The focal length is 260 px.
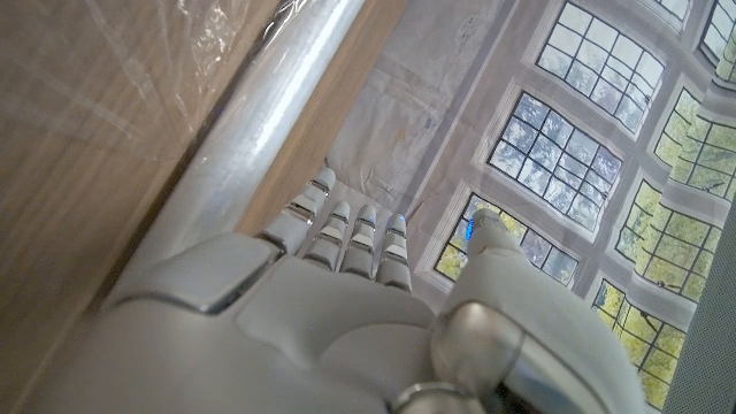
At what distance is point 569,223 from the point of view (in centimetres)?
53.8

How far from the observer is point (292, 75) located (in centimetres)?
19.2

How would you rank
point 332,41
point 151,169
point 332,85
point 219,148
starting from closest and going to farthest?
1. point 151,169
2. point 219,148
3. point 332,41
4. point 332,85

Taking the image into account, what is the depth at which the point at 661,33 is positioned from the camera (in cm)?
57.8

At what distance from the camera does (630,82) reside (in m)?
0.568

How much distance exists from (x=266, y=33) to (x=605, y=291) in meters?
0.730

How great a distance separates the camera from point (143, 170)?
5.87 inches

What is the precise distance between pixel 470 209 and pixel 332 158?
29.7 cm

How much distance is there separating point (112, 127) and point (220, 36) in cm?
7.7

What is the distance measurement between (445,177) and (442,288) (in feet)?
0.671

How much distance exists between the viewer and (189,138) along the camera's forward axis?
17.0cm

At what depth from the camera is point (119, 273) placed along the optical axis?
0.166m

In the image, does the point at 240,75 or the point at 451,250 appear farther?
the point at 451,250

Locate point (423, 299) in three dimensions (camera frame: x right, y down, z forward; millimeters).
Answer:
(101, 152, 503)

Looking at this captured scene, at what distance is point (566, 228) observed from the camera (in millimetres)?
537

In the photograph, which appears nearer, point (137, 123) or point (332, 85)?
point (137, 123)

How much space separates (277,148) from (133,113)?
0.288 ft

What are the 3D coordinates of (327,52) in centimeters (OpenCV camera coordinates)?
(-3.7, -12.4, 20.9)

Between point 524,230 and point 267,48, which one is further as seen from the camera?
point 524,230

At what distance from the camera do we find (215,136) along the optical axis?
17.6 centimetres

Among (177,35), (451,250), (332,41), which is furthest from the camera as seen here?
(451,250)

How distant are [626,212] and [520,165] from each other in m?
0.268

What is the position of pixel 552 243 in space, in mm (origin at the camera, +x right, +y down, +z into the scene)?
(374, 52, 531)
